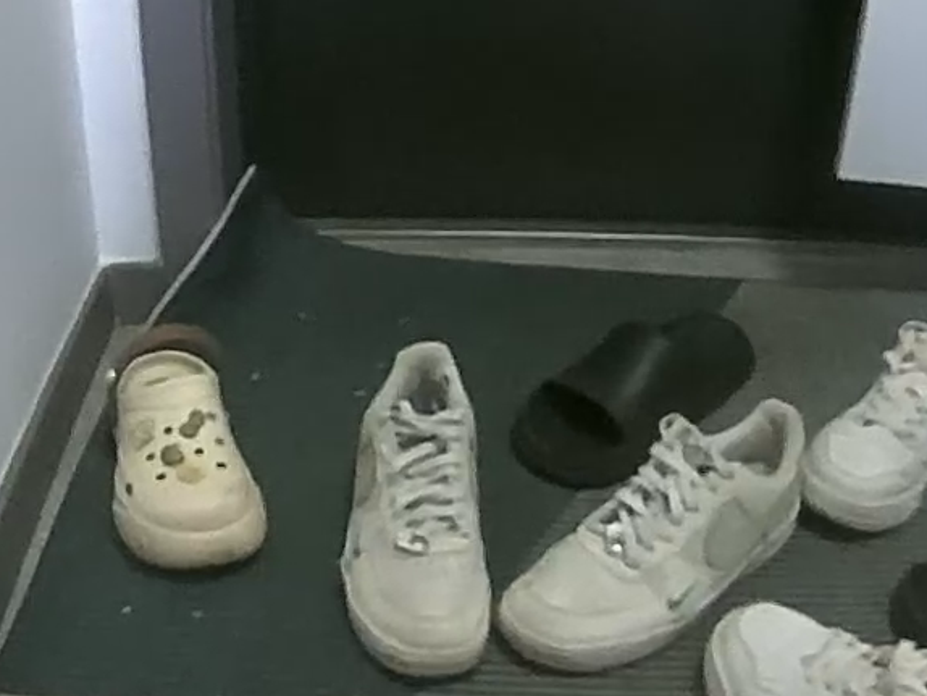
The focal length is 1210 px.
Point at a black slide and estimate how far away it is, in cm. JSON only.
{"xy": [587, 427], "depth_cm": 100.6}
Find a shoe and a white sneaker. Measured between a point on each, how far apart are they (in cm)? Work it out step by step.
Shoe: at (417, 588), depth: about 79.5 cm
White sneaker: at (704, 514), depth: about 81.7 cm
Difference in the image plane: about 20.1 cm
Depth difference = 81.7 - 79.5 = 2.2 cm
Total distance = sqrt(difference in the image plane^2 + depth difference^2) = sqrt(20.1^2 + 2.2^2) = 20.2 cm
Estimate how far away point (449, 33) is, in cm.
120.0
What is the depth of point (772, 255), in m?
1.311
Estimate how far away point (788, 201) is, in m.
1.321
